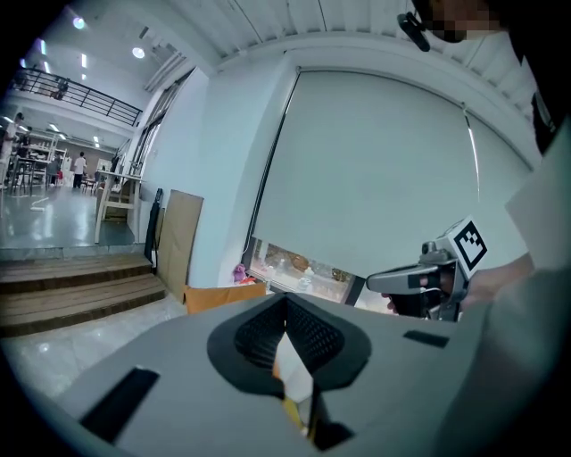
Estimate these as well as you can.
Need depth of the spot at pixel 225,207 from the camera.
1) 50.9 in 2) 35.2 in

2

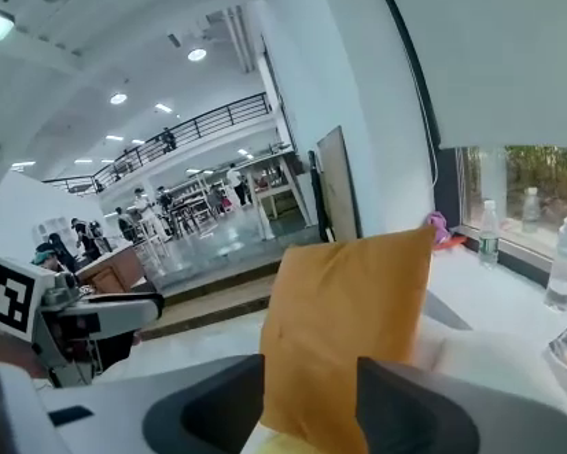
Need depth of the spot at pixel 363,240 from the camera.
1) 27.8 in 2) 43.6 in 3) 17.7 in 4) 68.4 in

3

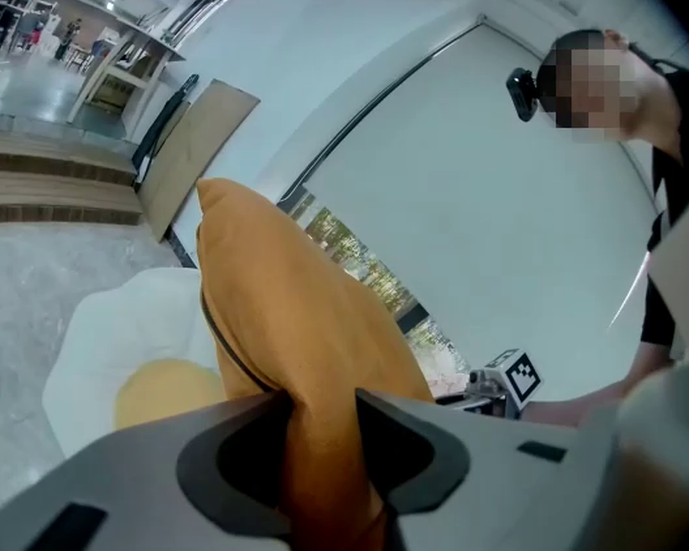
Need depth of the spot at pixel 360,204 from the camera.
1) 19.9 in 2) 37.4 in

2

